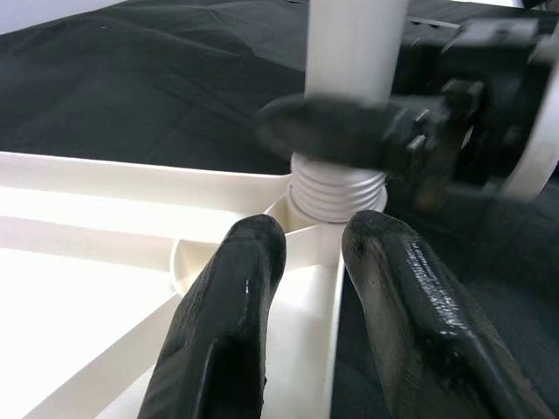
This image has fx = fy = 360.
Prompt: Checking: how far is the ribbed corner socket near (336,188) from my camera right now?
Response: about 15.2 cm

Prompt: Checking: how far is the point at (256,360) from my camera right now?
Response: about 6.1 cm

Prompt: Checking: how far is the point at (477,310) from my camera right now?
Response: about 6.2 cm

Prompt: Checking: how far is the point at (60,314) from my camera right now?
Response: about 17.6 cm

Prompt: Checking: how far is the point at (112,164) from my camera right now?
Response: about 20.3 cm

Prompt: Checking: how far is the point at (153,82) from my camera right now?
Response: about 36.3 cm

